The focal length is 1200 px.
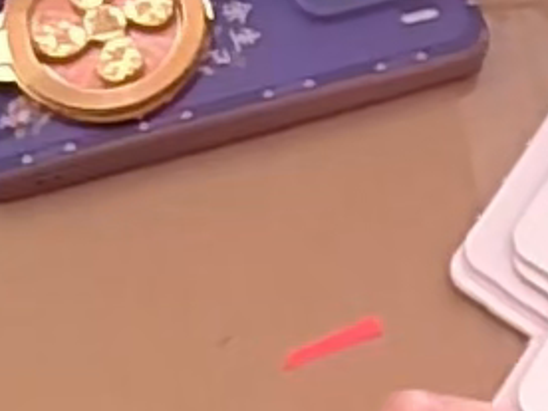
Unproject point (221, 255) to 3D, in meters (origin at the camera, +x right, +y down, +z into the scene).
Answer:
(-0.014, 0.013, 0.320)

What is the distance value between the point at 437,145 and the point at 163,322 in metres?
0.091

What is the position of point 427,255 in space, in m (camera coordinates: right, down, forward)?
(0.041, 0.013, 0.319)

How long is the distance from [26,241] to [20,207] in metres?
0.010

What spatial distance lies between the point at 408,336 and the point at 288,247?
0.039m

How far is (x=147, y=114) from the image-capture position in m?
0.327

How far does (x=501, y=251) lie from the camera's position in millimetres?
311

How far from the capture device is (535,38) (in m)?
0.351

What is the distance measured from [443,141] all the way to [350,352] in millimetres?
68

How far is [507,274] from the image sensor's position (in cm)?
30.9

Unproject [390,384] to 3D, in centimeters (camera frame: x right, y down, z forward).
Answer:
(2.9, 4.5, 30.6)

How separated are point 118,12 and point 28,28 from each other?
25 millimetres

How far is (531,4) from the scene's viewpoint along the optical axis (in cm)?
35.6

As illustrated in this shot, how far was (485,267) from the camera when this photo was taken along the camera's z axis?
311 mm

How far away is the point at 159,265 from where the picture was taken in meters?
0.318

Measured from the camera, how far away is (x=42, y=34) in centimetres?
33.1

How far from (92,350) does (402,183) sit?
0.095m

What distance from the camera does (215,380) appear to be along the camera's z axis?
305 mm
